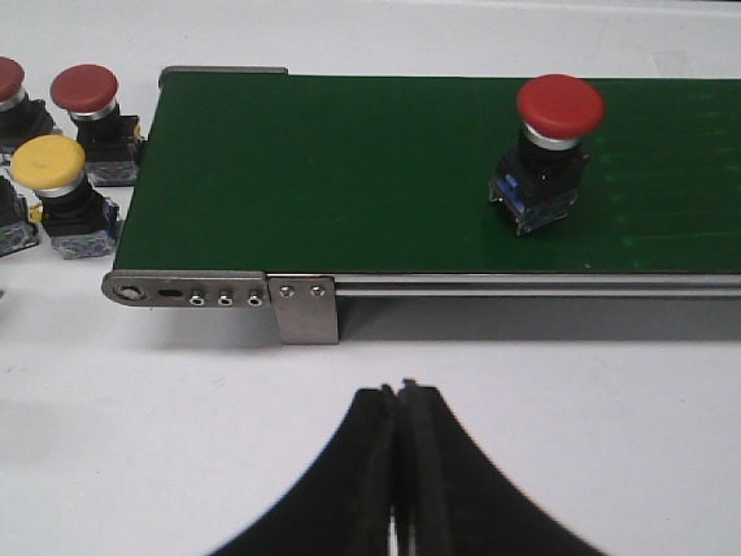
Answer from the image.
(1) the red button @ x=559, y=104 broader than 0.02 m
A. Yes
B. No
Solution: A
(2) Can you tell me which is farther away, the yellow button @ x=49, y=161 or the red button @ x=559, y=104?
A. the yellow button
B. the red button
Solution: A
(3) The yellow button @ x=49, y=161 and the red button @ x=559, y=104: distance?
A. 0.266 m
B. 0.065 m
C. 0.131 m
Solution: A
